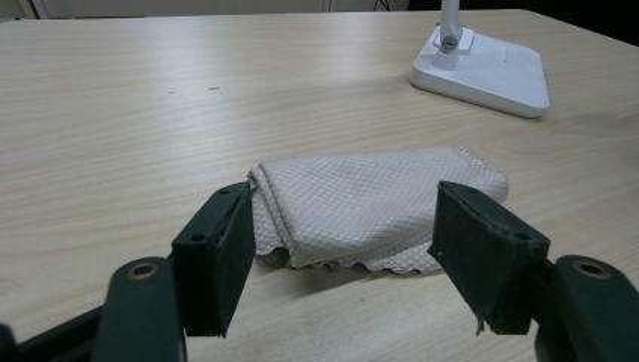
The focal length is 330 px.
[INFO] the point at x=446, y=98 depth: 300 millimeters
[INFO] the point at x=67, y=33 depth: 331 millimeters
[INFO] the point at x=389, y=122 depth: 259 millimeters
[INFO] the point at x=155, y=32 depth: 356 millimeters
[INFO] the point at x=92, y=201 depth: 171 millimeters
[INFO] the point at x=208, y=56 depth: 322 millimeters
